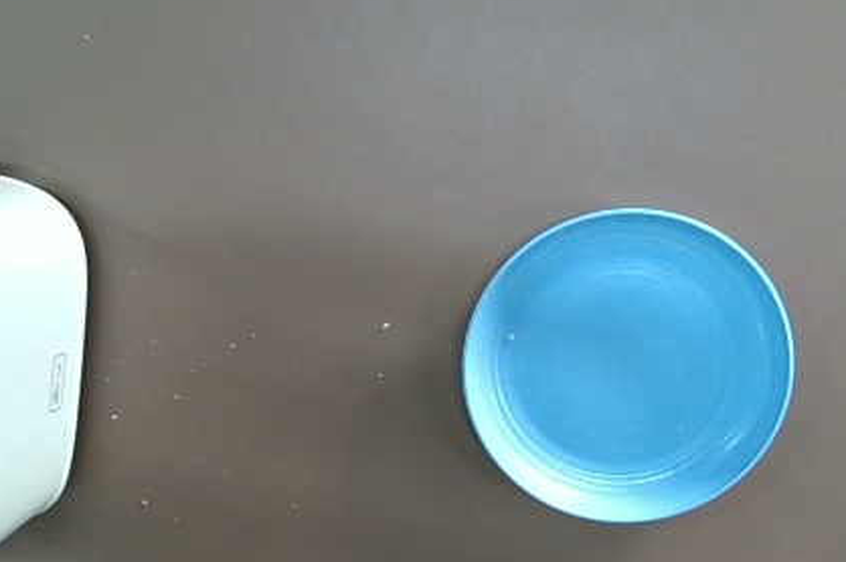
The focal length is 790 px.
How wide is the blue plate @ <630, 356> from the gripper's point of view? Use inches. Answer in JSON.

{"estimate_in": 7.7}

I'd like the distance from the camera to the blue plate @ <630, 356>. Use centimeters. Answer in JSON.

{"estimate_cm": 49.3}

